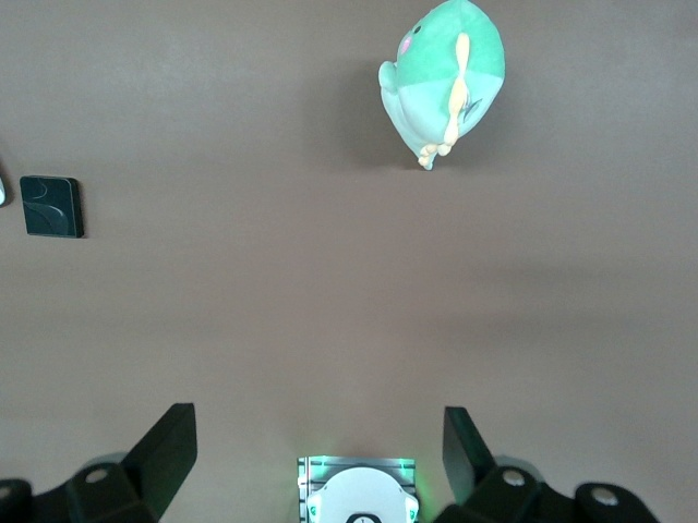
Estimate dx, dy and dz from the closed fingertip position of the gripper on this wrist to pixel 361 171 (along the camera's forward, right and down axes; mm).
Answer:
(413, 24, -185)

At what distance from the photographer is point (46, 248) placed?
616mm

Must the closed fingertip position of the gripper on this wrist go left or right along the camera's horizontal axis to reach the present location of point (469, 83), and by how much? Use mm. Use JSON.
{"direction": "right", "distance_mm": 116}

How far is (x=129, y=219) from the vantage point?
60.2cm

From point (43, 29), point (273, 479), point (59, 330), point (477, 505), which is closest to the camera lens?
point (477, 505)

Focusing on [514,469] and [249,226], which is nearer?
[514,469]

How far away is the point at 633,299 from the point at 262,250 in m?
0.546

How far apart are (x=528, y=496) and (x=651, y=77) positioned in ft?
2.066

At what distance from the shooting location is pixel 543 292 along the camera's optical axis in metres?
0.615

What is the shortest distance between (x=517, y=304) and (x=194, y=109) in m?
0.530

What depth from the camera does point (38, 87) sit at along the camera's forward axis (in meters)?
0.558

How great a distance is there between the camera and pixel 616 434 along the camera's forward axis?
673 mm

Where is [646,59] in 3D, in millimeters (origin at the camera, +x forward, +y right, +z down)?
(531, 374, -259)

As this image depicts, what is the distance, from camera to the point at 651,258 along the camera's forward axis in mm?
598

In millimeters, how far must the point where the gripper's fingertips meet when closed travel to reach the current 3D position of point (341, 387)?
518

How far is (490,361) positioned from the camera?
0.646m

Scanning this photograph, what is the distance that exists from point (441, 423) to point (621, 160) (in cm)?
46.7

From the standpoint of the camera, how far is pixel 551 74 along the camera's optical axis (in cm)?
53.9

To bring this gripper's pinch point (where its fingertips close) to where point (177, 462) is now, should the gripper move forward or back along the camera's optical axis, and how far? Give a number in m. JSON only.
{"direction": "back", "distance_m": 0.028}

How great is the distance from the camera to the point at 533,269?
607mm

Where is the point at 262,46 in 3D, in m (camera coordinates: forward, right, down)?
(0.539, -0.115, -0.279)

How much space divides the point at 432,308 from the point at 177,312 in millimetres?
384

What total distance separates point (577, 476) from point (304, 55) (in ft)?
2.550

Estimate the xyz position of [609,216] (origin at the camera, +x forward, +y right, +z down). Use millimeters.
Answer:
(584, 359, -66)

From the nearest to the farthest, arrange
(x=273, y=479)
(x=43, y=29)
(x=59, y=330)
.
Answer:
(x=43, y=29)
(x=59, y=330)
(x=273, y=479)

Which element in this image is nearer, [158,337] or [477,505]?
[477,505]

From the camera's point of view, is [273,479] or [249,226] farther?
[273,479]
